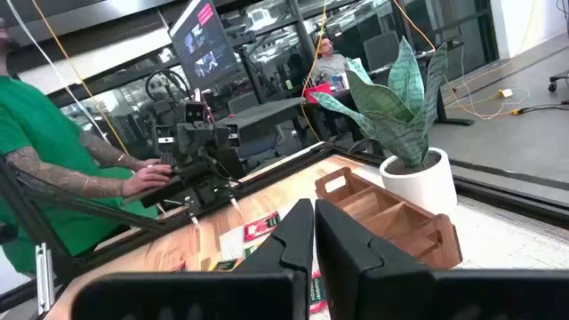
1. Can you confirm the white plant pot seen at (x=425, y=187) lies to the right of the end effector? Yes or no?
yes
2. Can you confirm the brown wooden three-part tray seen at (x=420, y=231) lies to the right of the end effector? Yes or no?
yes
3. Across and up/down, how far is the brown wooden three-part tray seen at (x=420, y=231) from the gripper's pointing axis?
right by 12.1 cm; down by 11.3 cm
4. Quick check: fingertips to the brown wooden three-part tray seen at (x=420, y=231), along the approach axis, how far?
~15.2 cm
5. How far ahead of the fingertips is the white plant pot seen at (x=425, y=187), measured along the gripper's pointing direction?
~23.7 cm
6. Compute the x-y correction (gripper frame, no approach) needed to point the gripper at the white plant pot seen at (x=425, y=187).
right by 16.2 cm; down by 10.4 cm
